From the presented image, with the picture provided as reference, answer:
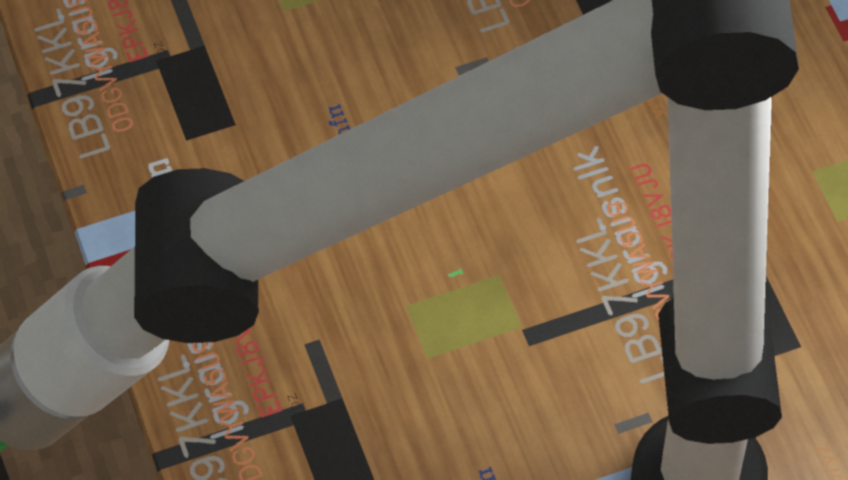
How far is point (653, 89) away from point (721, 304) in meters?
0.197

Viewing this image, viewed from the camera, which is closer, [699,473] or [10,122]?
[699,473]

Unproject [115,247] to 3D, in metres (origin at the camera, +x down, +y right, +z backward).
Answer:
(0.005, -0.186, -1.583)

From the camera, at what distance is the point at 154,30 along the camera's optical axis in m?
1.660

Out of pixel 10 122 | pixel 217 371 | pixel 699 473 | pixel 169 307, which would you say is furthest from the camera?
pixel 10 122

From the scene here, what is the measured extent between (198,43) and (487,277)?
0.248 meters

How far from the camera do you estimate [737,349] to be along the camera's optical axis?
1295 millimetres

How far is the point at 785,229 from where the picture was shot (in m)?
1.581

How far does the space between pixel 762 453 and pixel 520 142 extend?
41.9 centimetres

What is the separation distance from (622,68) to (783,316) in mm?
507

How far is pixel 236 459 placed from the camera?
4.961ft

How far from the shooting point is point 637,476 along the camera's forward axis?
1467 mm

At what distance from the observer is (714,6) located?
1.038 metres

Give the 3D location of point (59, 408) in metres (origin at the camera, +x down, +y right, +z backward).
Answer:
(0.084, -0.181, -1.303)

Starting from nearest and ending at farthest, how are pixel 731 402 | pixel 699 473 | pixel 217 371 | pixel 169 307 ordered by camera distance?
pixel 169 307
pixel 731 402
pixel 699 473
pixel 217 371

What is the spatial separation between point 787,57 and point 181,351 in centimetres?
59.2

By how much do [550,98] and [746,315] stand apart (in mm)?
222

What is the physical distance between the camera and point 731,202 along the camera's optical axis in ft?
3.828

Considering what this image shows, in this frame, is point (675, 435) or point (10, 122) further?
point (10, 122)

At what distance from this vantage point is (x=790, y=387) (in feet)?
5.017

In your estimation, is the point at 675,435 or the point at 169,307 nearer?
the point at 169,307

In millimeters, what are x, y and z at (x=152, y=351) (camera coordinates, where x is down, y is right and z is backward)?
(55, -134, -1289)

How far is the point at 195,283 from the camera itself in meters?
1.199
